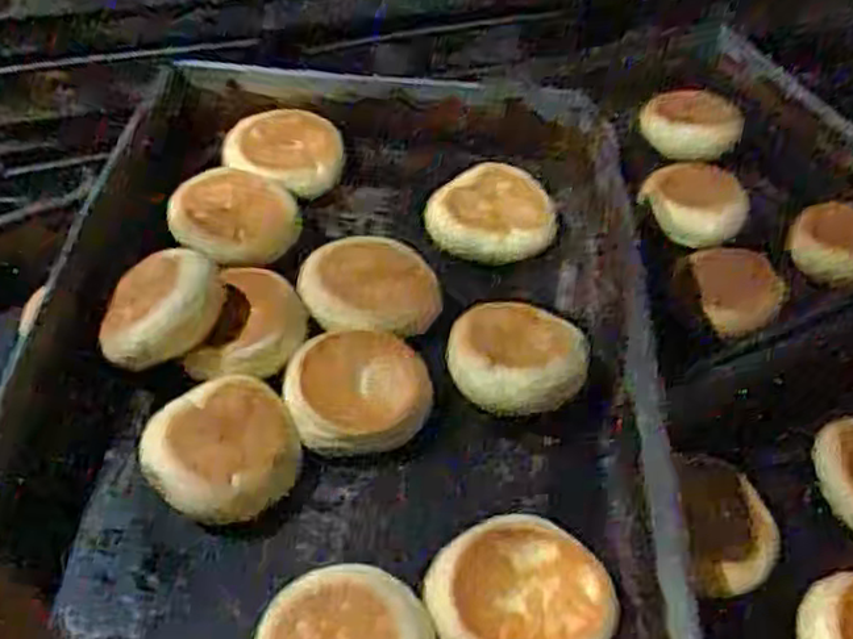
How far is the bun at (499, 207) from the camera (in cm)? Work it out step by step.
Edge pixels: (423, 213), (557, 213)
Real size ≈ 10.0 cm
Size in the image = 557 - 423 = 134 px
Focal length ≈ 900 px
Distance from the camera = focal length × real size / size in the image = 900 × 10.0 / 134 = 67.2 cm
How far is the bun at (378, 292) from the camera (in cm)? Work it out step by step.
Edge pixels: (296, 282), (442, 295)
Real size ≈ 10.0 cm
Size in the image = √((442 - 296)² + (295 - 282)²) = 147 px
Distance from the camera = focal length × real size / size in the image = 900 × 10.0 / 147 = 61.2 cm
